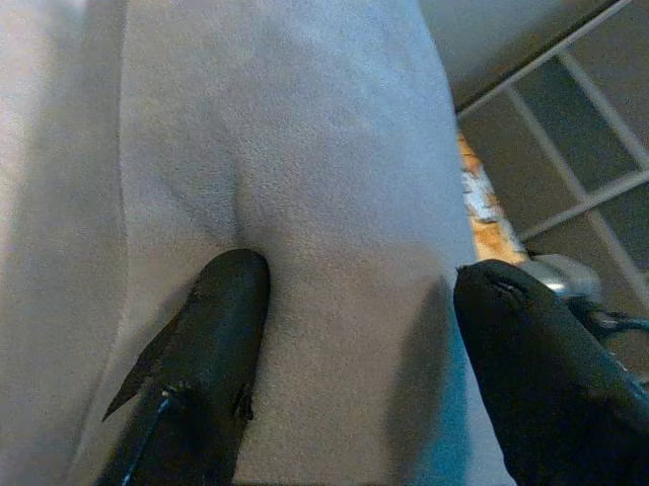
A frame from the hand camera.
The distance from the camera to point <448, 339> comes out to ten centimetres.
Out of point <405, 52> and point <85, 424>, closest to the camera is point <85, 424>.
Point <297, 243> appears at a camera distance of ten centimetres.
Point <534, 360> lies at roughly seven centimetres from the camera.
Point <163, 147> has a depth from the camera of eleven centimetres.
The vector from point <85, 424> to point <403, 261> has a length of eight centimetres.
The actual distance between point <297, 243> and point <163, 147> is close to five centimetres.
Relative to the camera, point <403, 261> sits at a depth of ten centimetres.
